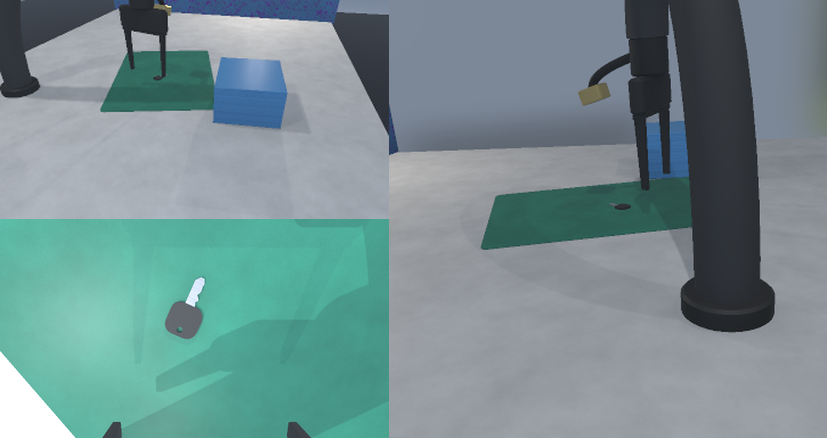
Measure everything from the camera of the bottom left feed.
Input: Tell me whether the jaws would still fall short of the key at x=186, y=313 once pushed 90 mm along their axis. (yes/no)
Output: no
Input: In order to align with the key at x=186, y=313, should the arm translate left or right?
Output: I'm going with left.
